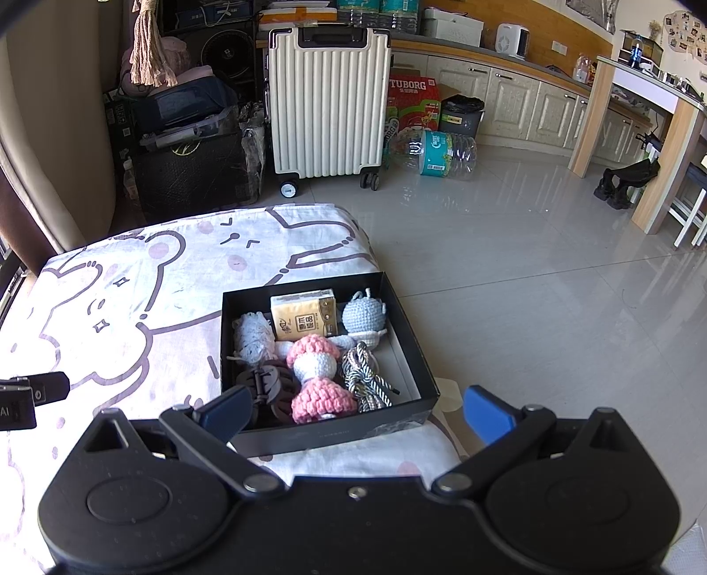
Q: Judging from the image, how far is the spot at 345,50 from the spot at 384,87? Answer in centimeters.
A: 16.6
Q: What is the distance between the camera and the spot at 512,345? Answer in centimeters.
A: 64.6
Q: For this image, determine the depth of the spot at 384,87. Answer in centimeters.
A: 81.1
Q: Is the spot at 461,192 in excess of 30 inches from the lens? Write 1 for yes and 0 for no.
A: 1
